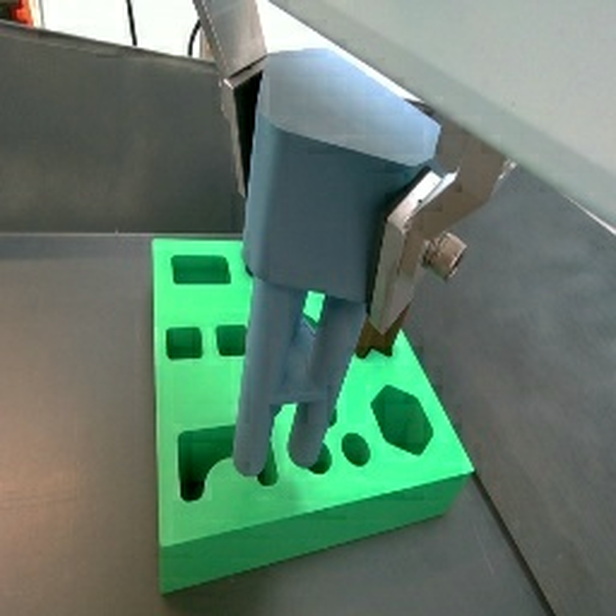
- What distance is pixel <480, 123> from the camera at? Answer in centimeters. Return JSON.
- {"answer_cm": 7.0}
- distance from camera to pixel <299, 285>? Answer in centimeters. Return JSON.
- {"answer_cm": 14.1}
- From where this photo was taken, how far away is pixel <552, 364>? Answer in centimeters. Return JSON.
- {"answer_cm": 34.3}
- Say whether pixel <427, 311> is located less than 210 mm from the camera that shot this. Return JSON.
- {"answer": false}
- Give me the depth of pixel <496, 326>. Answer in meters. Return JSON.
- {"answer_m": 0.383}
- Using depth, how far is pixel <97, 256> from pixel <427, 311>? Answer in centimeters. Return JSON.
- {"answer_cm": 37.2}
